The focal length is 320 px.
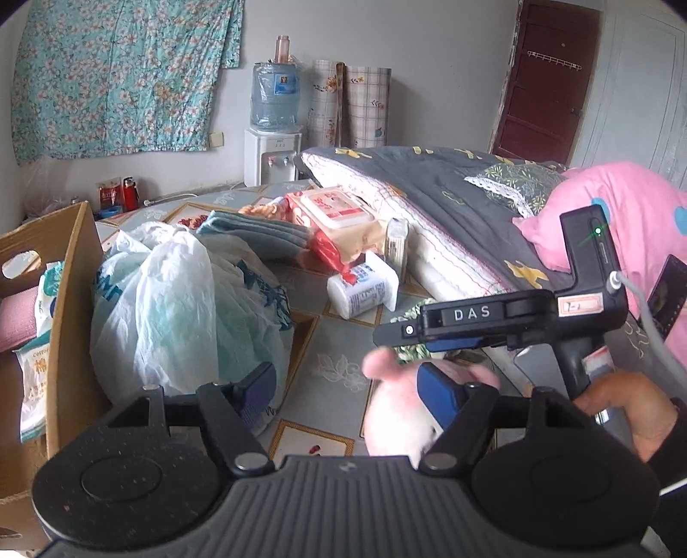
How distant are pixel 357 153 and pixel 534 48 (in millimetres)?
2650

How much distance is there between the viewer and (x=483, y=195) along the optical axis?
67.9cm

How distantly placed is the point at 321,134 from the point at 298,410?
5.882 feet

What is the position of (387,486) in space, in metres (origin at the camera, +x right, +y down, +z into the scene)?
(0.008, 0.037, 0.053)

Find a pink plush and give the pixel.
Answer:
[399, 425]

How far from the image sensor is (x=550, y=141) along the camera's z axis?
2.111m

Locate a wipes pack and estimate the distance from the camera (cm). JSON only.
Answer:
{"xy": [335, 210], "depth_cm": 47.1}

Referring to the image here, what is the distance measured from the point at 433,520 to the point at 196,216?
1.947ft

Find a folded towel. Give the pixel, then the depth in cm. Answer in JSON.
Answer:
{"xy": [262, 234], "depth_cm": 37.6}

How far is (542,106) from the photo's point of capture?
2.015m

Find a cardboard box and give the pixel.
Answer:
(69, 301)

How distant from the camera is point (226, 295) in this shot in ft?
0.827

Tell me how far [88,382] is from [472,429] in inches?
10.13

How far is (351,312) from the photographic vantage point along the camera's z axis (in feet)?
1.173

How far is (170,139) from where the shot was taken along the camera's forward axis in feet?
4.758

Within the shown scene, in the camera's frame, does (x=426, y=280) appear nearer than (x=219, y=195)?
Yes

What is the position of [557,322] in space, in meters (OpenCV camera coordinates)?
(0.134, 0.018, 0.172)

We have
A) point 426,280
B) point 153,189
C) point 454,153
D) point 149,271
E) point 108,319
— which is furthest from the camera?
point 153,189

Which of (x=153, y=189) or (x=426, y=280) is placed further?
(x=153, y=189)

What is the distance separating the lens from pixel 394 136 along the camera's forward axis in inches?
82.49

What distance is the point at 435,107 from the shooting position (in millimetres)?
2081
